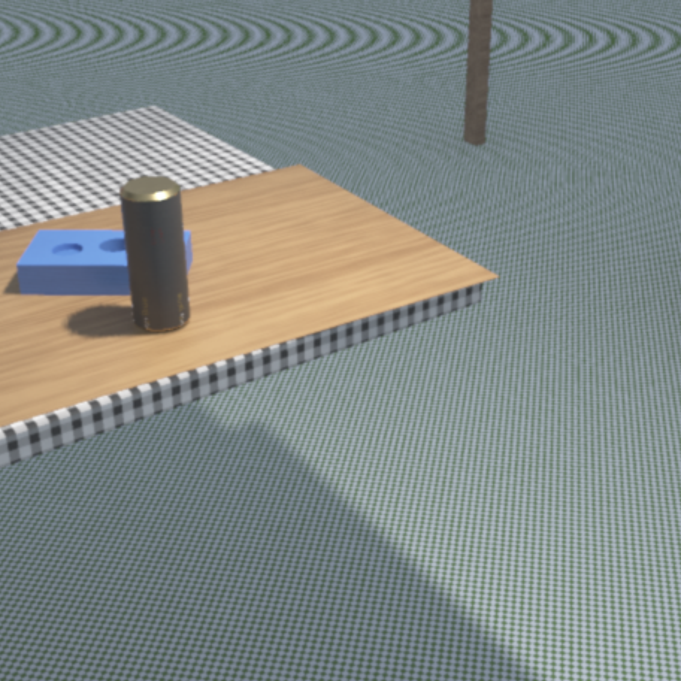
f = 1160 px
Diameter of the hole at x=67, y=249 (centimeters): 3.1
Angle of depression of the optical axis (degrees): 28
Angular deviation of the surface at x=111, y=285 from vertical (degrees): 0
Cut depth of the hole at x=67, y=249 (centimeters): 0.7
